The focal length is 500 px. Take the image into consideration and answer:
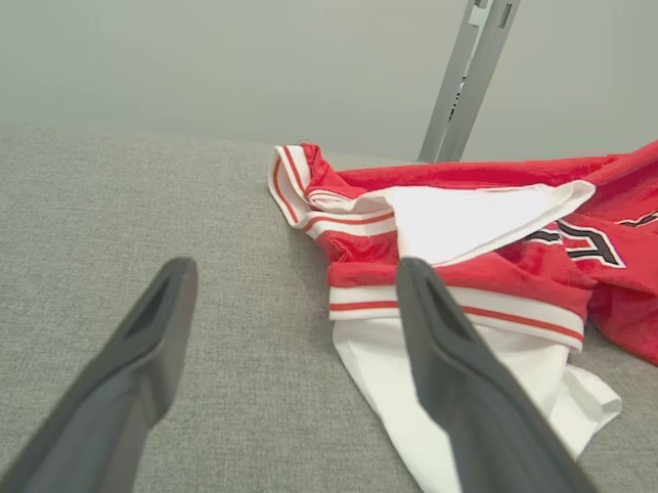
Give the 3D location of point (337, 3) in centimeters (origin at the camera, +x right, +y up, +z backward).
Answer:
(1.1, 34.4, -71.0)

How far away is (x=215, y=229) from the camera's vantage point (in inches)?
12.81

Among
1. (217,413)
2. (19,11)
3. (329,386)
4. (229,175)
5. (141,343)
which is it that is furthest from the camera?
(19,11)

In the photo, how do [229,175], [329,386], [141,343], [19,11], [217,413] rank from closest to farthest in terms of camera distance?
[141,343] → [217,413] → [329,386] → [229,175] → [19,11]

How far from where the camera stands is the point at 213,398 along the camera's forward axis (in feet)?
0.73

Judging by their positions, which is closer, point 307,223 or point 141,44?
point 307,223

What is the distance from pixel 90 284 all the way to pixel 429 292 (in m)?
0.22

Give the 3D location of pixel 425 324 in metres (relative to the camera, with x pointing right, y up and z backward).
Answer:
(0.016, -0.013, -0.087)

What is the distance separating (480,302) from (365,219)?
7.9 cm

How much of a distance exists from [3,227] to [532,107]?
0.80 meters

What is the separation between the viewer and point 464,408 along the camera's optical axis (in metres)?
0.08

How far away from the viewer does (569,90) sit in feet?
2.76

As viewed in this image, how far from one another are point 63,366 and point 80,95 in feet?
2.06

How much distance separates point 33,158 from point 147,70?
1.292 feet

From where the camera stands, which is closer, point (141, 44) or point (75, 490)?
point (75, 490)

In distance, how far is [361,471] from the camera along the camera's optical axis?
0.21 meters

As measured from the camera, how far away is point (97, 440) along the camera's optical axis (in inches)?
2.50

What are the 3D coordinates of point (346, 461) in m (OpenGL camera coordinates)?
(0.007, -0.092, -0.214)

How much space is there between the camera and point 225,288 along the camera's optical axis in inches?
11.01

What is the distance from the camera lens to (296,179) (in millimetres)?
358

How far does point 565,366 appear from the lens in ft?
0.87

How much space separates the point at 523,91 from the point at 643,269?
24.24 inches

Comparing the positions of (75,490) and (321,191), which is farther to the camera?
(321,191)
